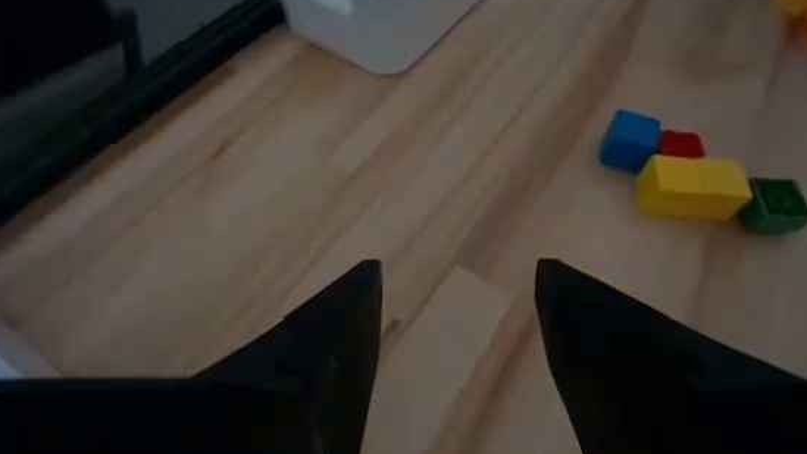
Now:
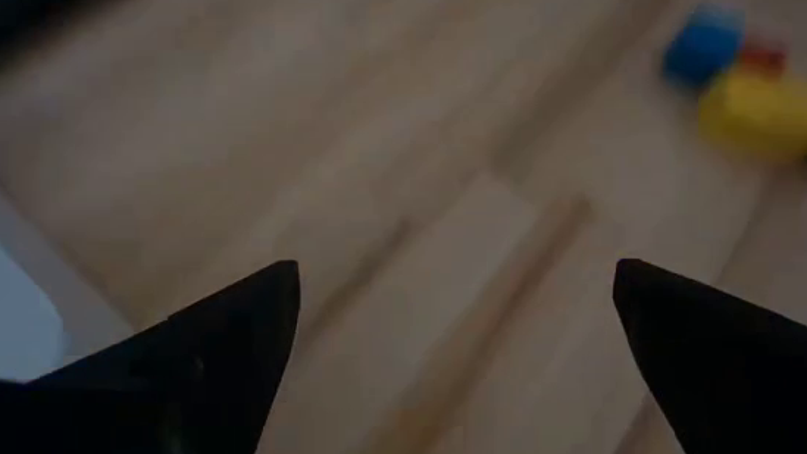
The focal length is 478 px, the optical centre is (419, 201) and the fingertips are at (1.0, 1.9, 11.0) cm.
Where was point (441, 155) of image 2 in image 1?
[418, 257]
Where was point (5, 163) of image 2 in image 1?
[26, 304]
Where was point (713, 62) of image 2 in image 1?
[642, 148]
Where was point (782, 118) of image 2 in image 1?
[706, 190]
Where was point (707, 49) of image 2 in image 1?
[634, 138]
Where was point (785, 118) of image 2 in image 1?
[708, 190]
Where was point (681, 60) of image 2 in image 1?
[615, 149]
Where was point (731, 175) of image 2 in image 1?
[674, 243]
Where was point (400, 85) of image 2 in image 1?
[376, 201]
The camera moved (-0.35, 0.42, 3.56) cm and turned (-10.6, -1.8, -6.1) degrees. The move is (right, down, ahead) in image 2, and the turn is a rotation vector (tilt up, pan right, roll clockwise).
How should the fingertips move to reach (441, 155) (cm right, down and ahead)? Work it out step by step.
In image 1: (418, 257)
Lens distortion: small, but the shift is too small to rely on once the turn is undone
Estimated depth ≈ 26.6 cm
Right of the camera = (x − centre x) × depth / focal length = (441 − 419) × 26.6 / 478 = 1.2 cm
Down from the camera = (y − centre y) × depth / focal length = (155 − 201) × 26.6 / 478 = -2.6 cm
Offset = (right, down, depth) − fingertips = (1.2, -2.6, 26.6) − (1.0, 1.9, 11.0) = (0.2, -4.5, 15.6) cm
Would the fingertips close on that exact spot? no
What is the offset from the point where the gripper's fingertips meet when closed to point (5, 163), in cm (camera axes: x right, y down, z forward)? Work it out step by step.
In image 1: (26, 304)
Lens distortion: small
With the camera's turn undone = (26, 304) rotated by (10.6, 1.8, 6.1) degrees = (52, 173)
Shift in x = 52 − 5 = 47 px
Pixels from centre = 52 − 419 = -367 px
Depth = (focal length × move right − pixels from centre × move ahead) / shift = (478 × (-0.35) − (-367) × 3.56) / 47 = (-167.3 − (-1306.52)) / 47 = 1139.22 / 47 = 24.2 cm
Right of the camera ≈ -21.3 cm
Down from the camera ≈ -1.9 cm
Offset = (right, down, depth) − fingertips = (-21.3, -1.9, 24.2) − (1.0, 1.9, 11.0) = (-22.3, -3.8, 13.2) cm
Would the fingertips close on that exact spot? no
